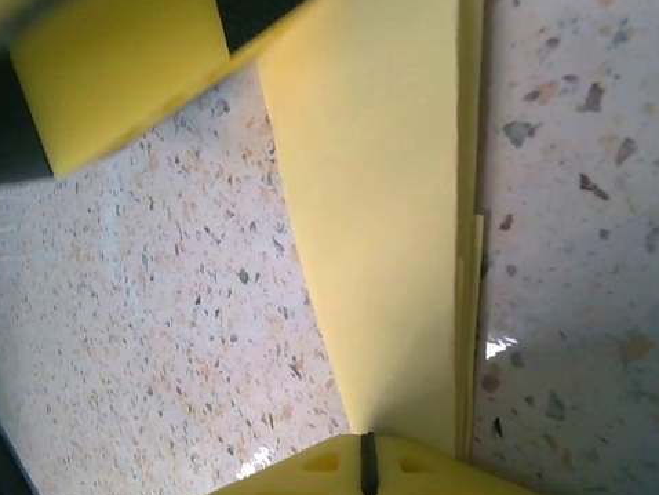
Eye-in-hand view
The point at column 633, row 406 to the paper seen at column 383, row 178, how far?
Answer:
They're about 4.6 cm apart.
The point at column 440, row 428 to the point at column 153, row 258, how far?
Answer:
They're about 10.2 cm apart.
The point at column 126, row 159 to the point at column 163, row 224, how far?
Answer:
They're about 2.7 cm apart.
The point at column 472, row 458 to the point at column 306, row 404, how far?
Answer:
They're about 4.0 cm apart.
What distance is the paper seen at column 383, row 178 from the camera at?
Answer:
Around 8.3 cm.
